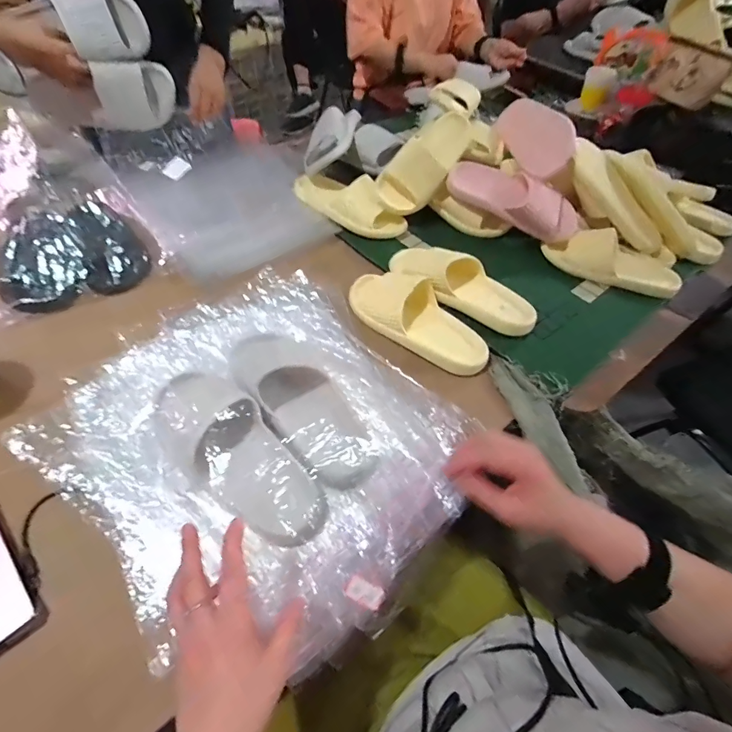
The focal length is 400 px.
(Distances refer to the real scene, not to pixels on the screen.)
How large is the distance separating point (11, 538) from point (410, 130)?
1270mm

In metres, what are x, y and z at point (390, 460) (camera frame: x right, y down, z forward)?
(0.031, 0.119, 0.504)

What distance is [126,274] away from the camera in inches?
27.44

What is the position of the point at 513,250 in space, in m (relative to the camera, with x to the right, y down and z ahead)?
(0.307, -0.241, 0.838)

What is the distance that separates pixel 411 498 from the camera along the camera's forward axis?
483mm

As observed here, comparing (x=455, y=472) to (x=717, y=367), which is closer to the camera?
(x=455, y=472)

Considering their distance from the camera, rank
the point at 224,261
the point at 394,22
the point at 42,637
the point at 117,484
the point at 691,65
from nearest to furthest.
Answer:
1. the point at 42,637
2. the point at 117,484
3. the point at 224,261
4. the point at 691,65
5. the point at 394,22

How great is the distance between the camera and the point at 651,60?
3.911 feet

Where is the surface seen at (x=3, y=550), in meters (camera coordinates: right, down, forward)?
(-0.383, 0.195, 0.426)

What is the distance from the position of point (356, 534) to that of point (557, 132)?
0.82 metres

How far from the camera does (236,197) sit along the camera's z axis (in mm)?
877

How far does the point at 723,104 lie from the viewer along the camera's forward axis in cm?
136.9

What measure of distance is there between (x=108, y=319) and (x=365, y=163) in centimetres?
62.7

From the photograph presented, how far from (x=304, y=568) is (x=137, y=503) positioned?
203mm

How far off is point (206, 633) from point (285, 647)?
0.07 m

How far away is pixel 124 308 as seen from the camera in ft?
2.33

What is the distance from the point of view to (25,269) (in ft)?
2.16

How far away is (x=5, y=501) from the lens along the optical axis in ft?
1.54

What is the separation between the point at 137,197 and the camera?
0.83m

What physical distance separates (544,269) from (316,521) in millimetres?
661

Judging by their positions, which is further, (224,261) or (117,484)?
(224,261)

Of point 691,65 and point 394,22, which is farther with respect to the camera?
point 394,22

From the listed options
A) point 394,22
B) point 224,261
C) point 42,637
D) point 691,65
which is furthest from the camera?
point 394,22
